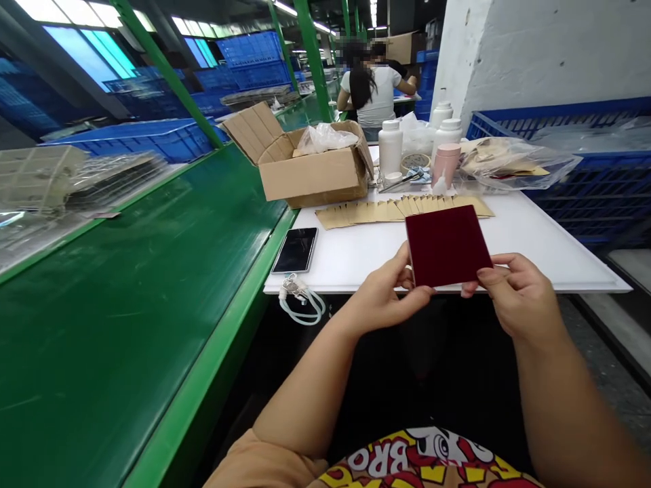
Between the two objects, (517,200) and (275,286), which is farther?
(517,200)

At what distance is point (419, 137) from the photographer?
629 mm

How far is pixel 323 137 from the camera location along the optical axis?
0.594 meters

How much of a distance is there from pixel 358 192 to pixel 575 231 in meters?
0.859

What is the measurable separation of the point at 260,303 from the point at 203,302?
10.6 cm

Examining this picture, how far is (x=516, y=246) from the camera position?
0.333 metres

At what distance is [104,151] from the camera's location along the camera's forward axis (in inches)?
46.85

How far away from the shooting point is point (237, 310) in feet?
1.340

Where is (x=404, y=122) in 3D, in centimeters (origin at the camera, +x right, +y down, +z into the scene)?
(24.9, -50.6, 65.4)

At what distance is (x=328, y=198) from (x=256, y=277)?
0.316 m

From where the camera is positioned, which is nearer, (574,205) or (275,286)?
(275,286)

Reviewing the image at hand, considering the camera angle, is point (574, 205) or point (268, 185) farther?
point (574, 205)

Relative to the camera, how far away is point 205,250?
0.579 metres

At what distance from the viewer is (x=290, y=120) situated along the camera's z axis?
2.280 meters

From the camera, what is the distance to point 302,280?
410mm

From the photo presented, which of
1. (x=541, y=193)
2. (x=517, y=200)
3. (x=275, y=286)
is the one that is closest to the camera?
(x=275, y=286)

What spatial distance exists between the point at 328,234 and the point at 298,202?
184mm

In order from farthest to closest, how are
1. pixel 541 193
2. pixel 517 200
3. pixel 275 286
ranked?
pixel 541 193 > pixel 517 200 > pixel 275 286

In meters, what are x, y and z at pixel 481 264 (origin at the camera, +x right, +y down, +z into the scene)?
(0.168, 0.029, 0.214)

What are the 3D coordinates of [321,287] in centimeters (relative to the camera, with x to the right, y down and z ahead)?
(-0.6, 10.5, 40.0)

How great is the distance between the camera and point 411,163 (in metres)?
0.673

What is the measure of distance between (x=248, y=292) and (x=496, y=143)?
2.570ft

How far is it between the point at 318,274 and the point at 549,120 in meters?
1.269
